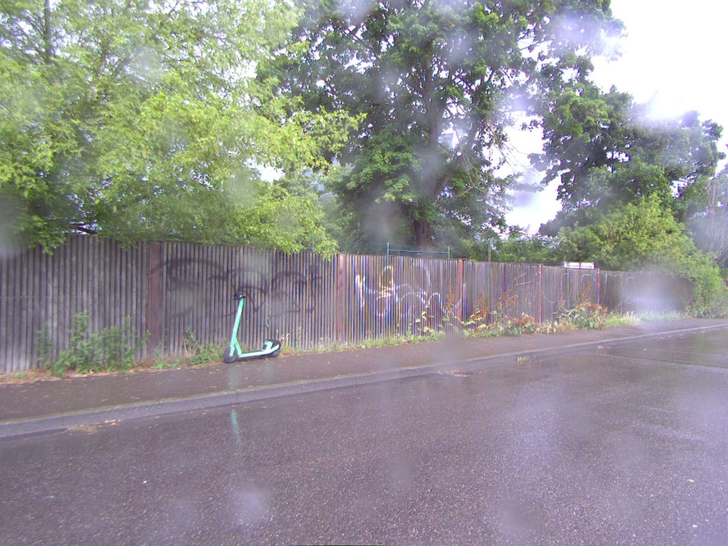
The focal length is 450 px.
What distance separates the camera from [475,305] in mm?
12556

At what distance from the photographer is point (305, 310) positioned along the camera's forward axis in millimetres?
9546

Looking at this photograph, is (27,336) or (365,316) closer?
(27,336)

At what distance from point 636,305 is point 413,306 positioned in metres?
13.6

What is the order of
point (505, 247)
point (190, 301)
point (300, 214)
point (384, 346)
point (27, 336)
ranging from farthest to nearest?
point (505, 247), point (384, 346), point (300, 214), point (190, 301), point (27, 336)

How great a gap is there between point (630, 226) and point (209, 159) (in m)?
26.1

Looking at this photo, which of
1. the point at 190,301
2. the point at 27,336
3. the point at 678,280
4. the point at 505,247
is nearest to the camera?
the point at 27,336

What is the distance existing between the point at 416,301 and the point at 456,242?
31736 millimetres

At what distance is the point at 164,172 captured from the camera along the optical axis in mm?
5686

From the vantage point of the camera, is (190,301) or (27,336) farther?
(190,301)

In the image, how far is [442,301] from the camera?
12.2 metres

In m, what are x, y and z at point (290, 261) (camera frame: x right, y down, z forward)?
(-1.55, -0.24, 9.37)

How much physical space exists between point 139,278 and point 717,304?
27297 mm

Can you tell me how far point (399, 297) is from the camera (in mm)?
11311

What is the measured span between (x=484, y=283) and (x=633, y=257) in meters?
17.1

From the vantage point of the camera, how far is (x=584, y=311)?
50.8 feet

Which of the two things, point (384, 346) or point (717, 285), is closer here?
point (384, 346)

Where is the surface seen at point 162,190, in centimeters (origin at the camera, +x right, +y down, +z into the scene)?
(-329, -129, 713)

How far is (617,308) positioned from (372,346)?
13.4m

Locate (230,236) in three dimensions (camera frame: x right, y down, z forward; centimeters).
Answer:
(-252, -65, 829)

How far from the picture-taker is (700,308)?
75.6 feet

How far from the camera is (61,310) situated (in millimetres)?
6797

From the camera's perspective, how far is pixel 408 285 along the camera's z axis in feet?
37.5
